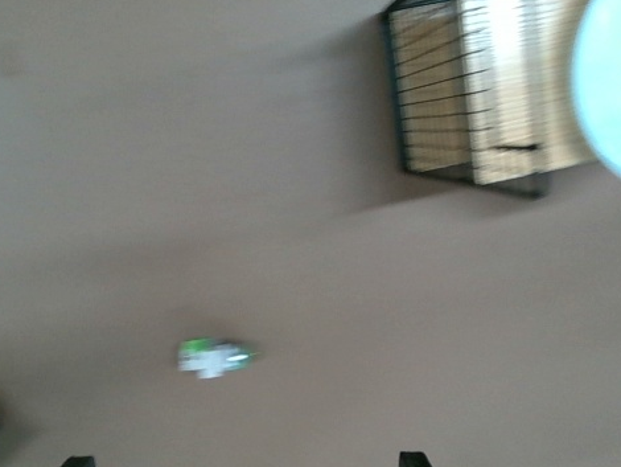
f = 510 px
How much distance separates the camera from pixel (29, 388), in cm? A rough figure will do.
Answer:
53 centimetres
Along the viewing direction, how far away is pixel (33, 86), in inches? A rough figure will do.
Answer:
19 inches
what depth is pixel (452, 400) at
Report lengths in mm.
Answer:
610 millimetres
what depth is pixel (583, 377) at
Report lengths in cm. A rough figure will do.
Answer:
63 centimetres
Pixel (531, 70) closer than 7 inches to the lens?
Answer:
No
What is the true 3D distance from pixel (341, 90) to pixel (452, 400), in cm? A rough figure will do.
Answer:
38 centimetres
